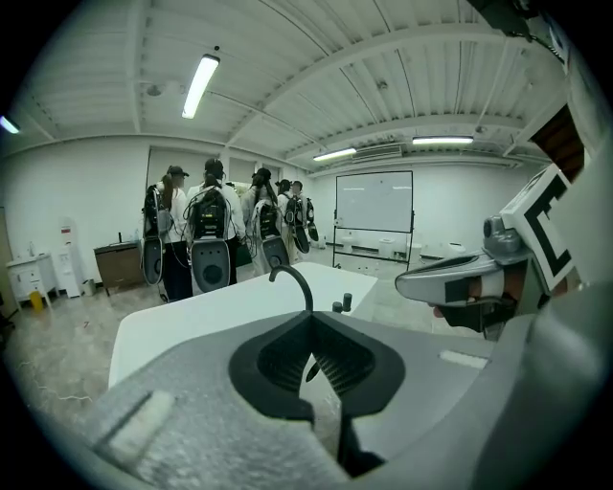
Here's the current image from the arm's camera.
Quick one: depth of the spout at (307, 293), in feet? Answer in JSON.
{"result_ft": 1.3}
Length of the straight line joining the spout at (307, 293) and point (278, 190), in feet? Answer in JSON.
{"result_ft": 6.2}
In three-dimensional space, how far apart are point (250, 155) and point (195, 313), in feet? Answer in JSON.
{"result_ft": 12.2}
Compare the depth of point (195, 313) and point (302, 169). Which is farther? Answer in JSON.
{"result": "point (302, 169)"}
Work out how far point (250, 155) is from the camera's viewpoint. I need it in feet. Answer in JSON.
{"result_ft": 10.4}
